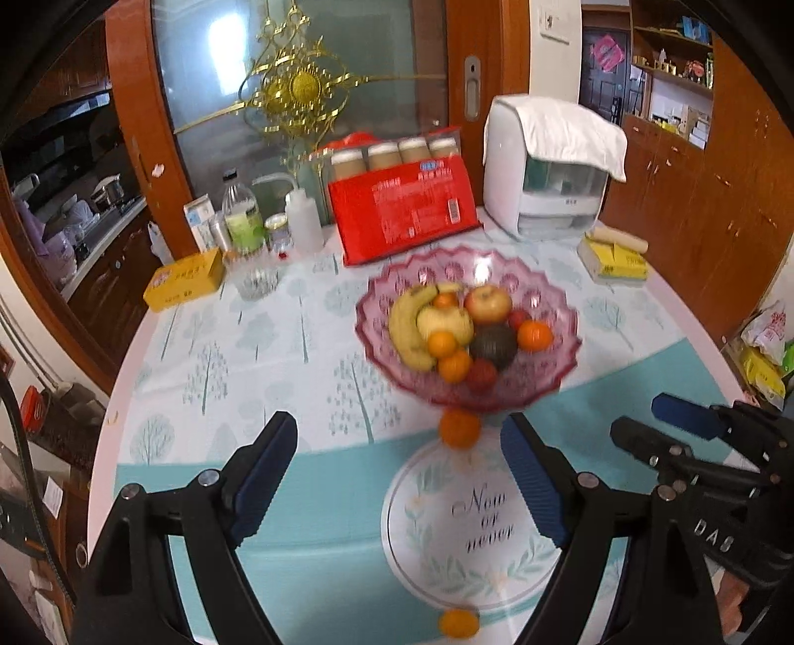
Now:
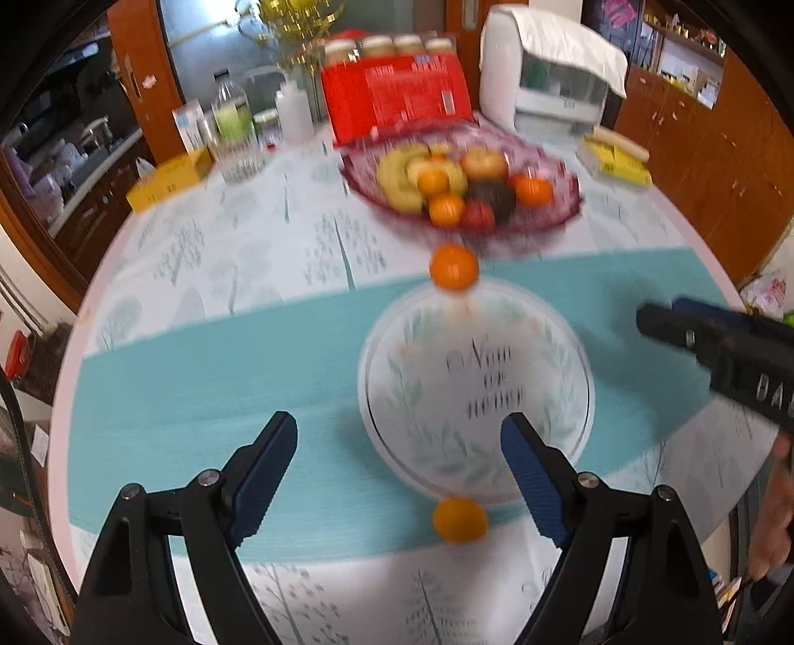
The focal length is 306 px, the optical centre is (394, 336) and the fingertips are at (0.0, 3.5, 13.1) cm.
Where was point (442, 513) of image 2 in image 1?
[446, 618]
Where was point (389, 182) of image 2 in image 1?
[401, 341]
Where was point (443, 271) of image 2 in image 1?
[449, 433]
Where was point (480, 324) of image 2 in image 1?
[480, 475]
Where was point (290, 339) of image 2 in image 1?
[321, 487]
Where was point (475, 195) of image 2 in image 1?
[480, 349]
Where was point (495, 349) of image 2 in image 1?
[492, 495]
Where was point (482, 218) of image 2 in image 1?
[485, 378]
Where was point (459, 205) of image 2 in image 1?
[465, 363]
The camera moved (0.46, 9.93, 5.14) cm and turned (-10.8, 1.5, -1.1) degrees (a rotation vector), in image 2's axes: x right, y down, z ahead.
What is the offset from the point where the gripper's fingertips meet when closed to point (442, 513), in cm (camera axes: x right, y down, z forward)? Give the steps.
Same point in image 1: (446, 618)
Lens distortion: too large to triangulate
Depth by eye ≈ 16.6 cm
Right of the camera ≈ 3.0 cm
Down from the camera ≈ 11.1 cm
From the fingertips = (right, down, depth) - fingertips = (3.0, 11.1, 16.6) - (0.0, 3.5, 13.1) = (3.0, 7.6, 3.5) cm
Between the fingers? no
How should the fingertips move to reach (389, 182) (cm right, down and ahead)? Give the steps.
Same point in image 1: (401, 341)
Lens distortion: too large to triangulate
Depth by eye ≈ 28.8 cm
Right of the camera ≈ -0.6 cm
Down from the camera ≈ -15.8 cm
From the fingertips = (right, down, depth) - fingertips = (-0.6, -15.8, 28.8) - (0.0, 3.5, 13.1) = (-0.6, -19.3, 15.7) cm
Between the fingers? no
